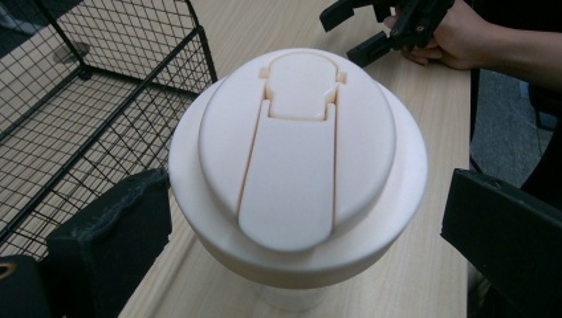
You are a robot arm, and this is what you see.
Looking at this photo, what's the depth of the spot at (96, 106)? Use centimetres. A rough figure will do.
34
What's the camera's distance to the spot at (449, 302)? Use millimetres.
213
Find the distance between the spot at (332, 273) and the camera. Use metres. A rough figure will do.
0.08
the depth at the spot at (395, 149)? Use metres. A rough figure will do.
0.08
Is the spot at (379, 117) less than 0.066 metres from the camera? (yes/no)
no
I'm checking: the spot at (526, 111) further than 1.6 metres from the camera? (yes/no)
no
